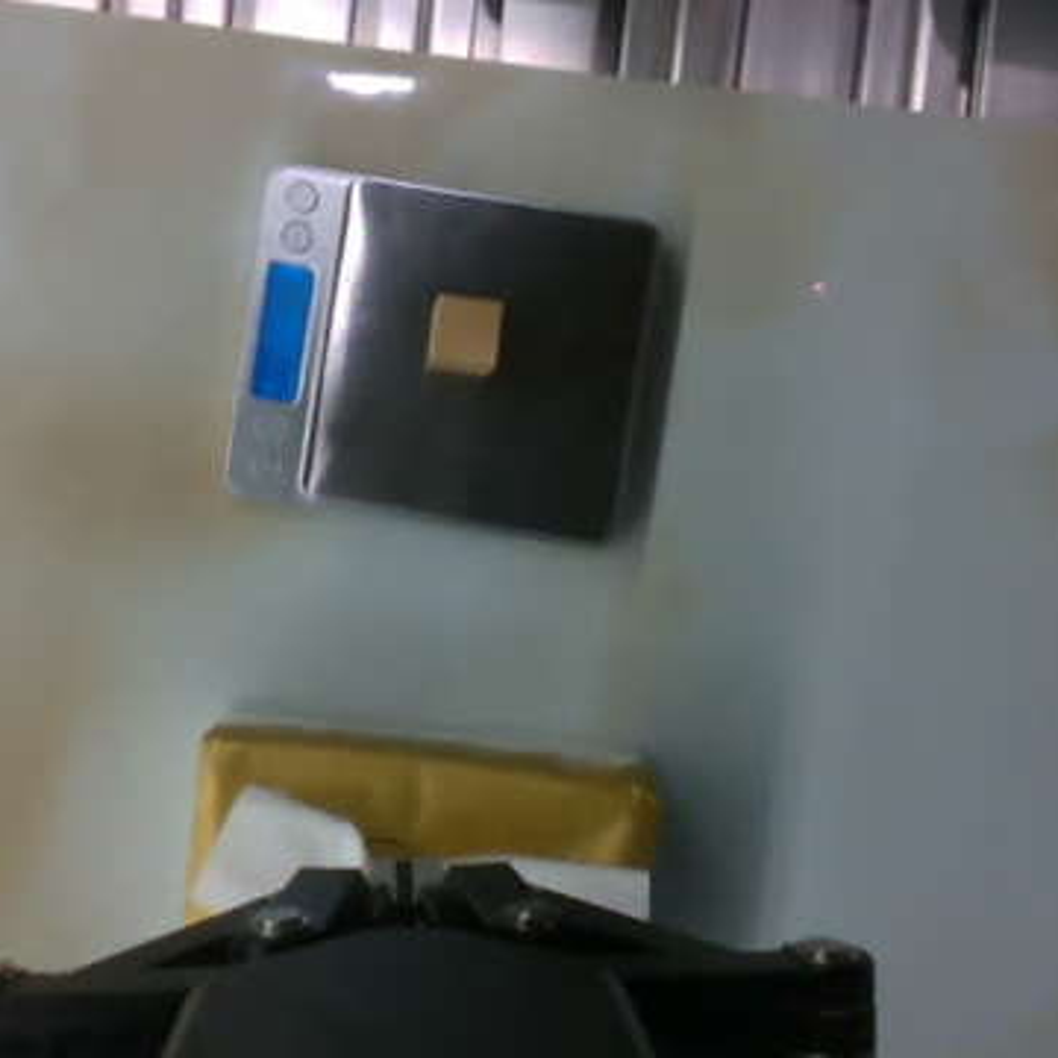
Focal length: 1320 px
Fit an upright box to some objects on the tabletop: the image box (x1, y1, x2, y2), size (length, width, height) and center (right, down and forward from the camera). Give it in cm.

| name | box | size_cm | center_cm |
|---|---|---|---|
| silver digital scale | [226, 168, 658, 541] | [12.3, 10.0, 2.9] | [-2.6, -5.3, 40.7] |

